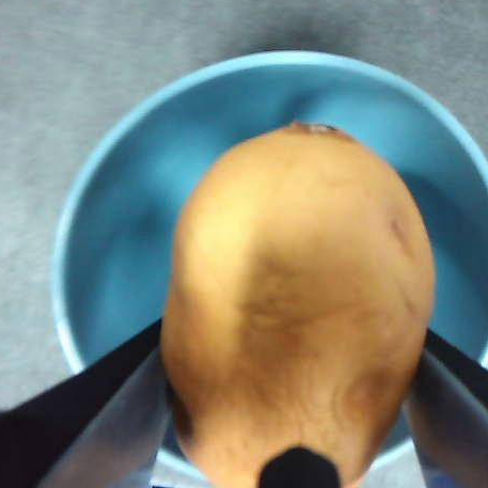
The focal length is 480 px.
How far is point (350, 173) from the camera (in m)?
0.086
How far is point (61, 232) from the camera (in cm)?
12.1
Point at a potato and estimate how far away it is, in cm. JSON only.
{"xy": [299, 303], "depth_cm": 7.9}
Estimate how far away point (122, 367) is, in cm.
9.6
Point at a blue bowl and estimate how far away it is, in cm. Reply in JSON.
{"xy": [132, 186], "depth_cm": 13.8}
